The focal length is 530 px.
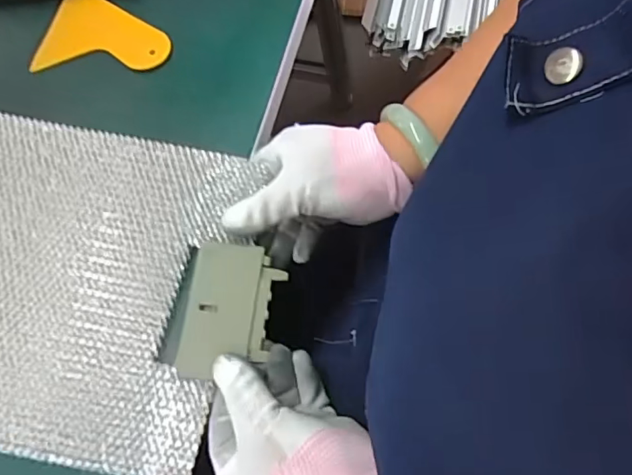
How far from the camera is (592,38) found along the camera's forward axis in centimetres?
17.8

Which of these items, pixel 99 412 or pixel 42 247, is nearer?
pixel 99 412

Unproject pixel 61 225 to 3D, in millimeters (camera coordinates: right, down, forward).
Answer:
(-162, -8, 376)

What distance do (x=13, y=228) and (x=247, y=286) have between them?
15.9cm

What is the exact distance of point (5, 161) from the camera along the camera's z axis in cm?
39.0

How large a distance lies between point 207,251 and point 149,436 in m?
0.113

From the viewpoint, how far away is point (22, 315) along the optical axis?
36.5 centimetres

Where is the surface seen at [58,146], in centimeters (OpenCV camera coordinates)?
(-16.7, -6.1, 38.5)

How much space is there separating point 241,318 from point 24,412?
13.4cm

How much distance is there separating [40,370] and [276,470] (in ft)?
0.543

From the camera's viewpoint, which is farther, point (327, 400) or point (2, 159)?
point (2, 159)

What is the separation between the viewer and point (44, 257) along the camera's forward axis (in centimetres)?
37.2

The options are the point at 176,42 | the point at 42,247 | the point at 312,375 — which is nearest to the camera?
the point at 312,375

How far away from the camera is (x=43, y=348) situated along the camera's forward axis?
1.169 ft

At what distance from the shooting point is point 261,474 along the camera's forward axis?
0.289 metres

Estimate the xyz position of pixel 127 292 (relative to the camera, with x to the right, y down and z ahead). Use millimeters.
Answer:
(-115, 34, 358)

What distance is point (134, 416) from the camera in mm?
336

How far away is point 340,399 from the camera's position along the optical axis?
347 mm

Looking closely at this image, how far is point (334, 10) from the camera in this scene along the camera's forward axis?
1.209m

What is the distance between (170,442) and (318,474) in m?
0.105

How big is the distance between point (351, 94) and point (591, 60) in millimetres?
1046

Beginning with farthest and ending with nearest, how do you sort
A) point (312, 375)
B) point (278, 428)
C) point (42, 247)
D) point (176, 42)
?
point (176, 42), point (42, 247), point (312, 375), point (278, 428)

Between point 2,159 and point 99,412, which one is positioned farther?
point 2,159
